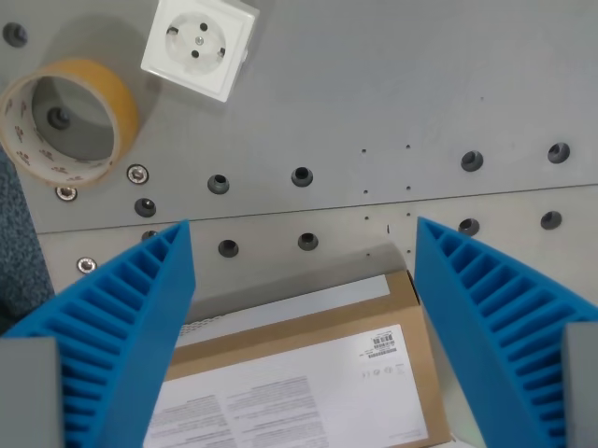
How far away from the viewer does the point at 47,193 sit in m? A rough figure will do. 0.47
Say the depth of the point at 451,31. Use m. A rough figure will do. 0.42
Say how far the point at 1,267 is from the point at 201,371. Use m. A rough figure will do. 1.20
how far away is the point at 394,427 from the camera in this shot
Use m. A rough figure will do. 0.51
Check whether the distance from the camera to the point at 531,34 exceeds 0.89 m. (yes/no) No
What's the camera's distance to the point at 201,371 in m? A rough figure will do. 0.48
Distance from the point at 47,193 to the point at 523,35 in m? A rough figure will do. 0.40
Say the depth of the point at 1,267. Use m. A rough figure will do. 1.46
